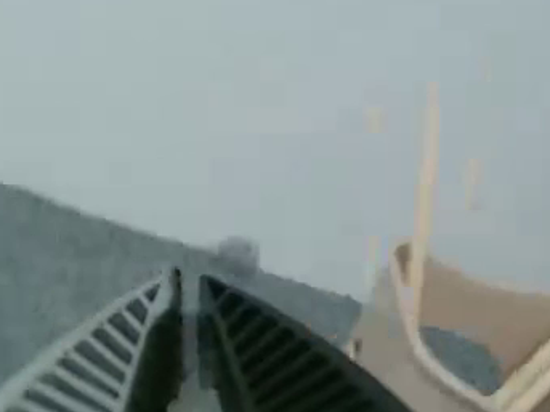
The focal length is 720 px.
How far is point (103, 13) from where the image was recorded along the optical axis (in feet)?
1.477

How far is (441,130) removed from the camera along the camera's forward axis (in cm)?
48.3

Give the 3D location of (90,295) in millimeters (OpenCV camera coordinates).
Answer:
(-107, 52, 424)

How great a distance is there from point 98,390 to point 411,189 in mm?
423

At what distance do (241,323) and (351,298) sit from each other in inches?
16.88

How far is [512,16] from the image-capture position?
45.3 centimetres

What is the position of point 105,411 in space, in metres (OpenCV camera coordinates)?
(-0.021, 0.026, 0.093)

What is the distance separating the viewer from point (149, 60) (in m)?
0.462

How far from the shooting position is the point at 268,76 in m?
0.466

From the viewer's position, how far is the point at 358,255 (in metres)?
0.522

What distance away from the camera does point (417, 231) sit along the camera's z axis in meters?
0.514

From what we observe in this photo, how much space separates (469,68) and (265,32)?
133mm

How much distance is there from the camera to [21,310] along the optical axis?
0.391 m

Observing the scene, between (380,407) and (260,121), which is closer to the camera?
(380,407)

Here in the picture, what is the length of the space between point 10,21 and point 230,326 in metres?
0.397

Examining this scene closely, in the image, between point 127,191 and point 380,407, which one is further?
point 127,191

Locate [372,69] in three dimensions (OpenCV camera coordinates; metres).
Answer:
(0.063, -0.088, 0.465)

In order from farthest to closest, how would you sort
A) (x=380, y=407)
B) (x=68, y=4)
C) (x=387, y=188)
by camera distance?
(x=387, y=188) > (x=68, y=4) > (x=380, y=407)

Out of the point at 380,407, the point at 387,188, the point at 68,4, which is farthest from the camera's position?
the point at 387,188

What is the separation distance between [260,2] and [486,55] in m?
0.148

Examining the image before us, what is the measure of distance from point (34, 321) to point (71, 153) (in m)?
0.141

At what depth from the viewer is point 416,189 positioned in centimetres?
50.1
